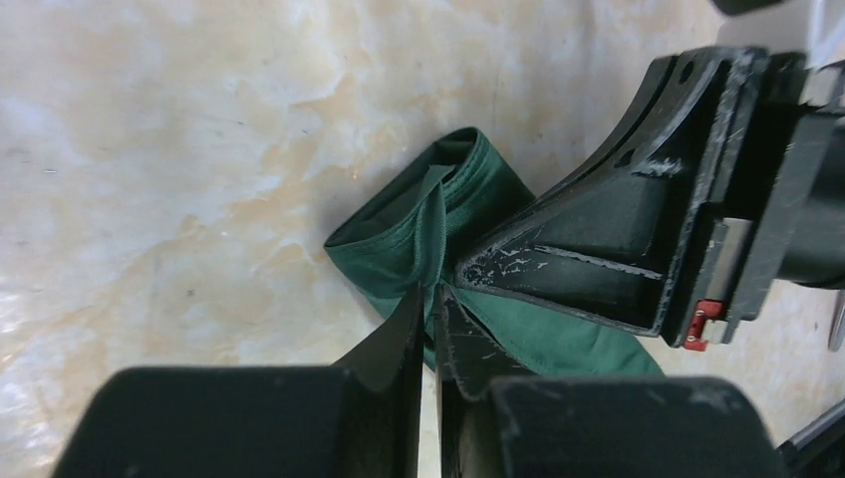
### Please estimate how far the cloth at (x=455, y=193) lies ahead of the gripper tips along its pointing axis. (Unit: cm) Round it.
5 cm

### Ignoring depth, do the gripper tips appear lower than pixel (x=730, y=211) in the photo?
yes

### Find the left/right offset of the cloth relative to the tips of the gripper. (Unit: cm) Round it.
1 cm to the right

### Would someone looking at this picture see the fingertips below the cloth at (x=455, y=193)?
yes

